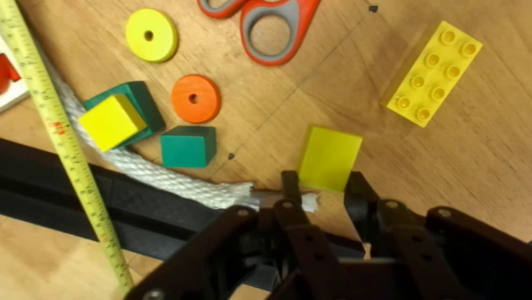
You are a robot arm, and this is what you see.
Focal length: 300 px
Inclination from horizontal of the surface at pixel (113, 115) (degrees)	1°
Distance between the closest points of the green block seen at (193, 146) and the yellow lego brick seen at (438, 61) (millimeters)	126 millimeters
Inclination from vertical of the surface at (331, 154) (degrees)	86°
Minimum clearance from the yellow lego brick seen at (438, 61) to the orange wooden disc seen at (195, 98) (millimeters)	120 millimeters
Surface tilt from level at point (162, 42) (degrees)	0°
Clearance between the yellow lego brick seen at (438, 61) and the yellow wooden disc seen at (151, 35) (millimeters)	155 millimeters
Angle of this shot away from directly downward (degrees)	16°
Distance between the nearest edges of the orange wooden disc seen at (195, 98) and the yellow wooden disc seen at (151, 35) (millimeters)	17 millimeters
